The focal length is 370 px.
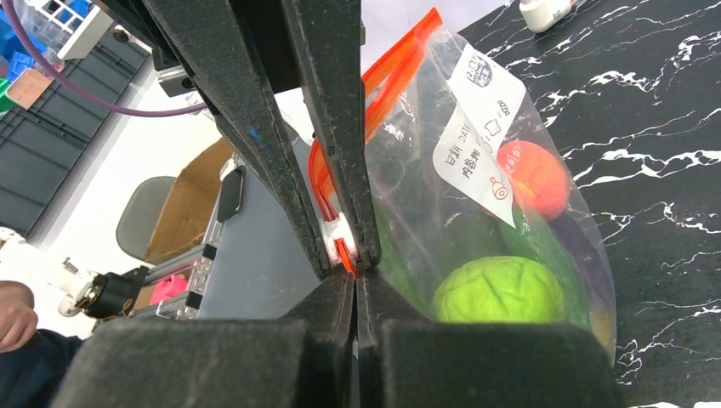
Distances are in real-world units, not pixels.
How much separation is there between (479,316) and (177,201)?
136.3 cm

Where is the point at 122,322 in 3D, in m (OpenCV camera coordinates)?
(-0.022, 0.011, 0.034)

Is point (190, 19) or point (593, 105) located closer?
point (190, 19)

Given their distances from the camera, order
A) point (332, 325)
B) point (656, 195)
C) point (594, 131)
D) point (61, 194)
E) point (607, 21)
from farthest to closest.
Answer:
point (61, 194)
point (607, 21)
point (594, 131)
point (656, 195)
point (332, 325)

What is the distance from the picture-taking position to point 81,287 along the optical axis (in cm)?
82.9

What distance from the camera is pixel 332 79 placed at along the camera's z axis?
0.309 ft

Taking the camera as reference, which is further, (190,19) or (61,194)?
(61,194)

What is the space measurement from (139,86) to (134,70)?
0.383ft

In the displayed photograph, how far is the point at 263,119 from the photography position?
0.094 metres

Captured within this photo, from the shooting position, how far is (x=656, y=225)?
0.304 meters

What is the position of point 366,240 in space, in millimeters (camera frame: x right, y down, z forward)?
(1, 10, 111)

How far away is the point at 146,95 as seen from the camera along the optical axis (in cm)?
243.8

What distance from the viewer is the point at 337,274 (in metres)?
0.110

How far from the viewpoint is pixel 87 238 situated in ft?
5.634

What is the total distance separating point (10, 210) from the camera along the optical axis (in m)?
1.708

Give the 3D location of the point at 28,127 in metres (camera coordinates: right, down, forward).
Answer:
(-1.685, -0.405, 1.847)

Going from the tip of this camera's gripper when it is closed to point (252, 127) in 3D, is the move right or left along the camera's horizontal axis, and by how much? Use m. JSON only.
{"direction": "left", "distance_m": 0.026}

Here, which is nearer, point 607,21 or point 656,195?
point 656,195

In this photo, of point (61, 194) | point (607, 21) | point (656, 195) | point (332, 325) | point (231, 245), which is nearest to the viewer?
point (332, 325)

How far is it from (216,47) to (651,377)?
0.338m

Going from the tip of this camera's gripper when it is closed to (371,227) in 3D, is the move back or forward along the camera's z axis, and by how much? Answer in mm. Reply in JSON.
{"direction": "back", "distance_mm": 39}

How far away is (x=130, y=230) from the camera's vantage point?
1292 millimetres

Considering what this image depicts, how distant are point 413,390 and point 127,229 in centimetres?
151.2

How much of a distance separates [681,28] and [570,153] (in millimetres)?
168

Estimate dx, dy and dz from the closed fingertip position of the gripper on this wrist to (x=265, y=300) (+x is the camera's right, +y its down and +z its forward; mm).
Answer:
(-153, 131, 446)

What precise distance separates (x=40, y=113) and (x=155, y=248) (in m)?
1.370

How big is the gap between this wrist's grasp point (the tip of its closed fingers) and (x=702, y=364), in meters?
0.268
